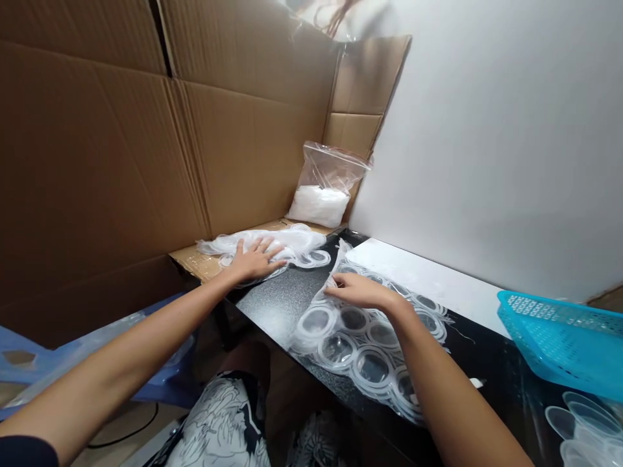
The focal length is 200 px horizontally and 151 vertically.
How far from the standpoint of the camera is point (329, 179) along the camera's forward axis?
1.917 ft

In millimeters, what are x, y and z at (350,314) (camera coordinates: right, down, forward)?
(77, 213, 408)

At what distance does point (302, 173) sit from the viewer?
2.036 feet

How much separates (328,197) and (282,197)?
0.499 feet

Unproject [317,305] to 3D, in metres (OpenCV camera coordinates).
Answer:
(0.011, 0.174, 0.375)

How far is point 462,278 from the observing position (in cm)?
56.6

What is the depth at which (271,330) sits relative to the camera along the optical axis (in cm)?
36.4

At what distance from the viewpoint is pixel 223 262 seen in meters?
0.490

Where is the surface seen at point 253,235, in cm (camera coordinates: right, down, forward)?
(-15.8, 0.6, 55.3)

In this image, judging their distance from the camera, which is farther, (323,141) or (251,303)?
(323,141)

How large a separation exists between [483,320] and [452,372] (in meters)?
0.282

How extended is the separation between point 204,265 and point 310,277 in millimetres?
253

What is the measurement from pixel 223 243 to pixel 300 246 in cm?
19.7

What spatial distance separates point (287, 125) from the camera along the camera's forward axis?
1.637ft

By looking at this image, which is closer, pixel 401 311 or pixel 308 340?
pixel 401 311

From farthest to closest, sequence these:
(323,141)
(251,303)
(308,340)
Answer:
(323,141) → (251,303) → (308,340)

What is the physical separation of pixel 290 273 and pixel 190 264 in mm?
233

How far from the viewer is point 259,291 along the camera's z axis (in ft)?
1.442

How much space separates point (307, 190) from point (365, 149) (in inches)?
8.86

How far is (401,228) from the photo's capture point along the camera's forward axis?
1007mm

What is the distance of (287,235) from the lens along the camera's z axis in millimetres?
573

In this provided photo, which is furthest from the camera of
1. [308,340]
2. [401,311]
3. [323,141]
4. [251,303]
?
[323,141]

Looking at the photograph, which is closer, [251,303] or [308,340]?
[308,340]
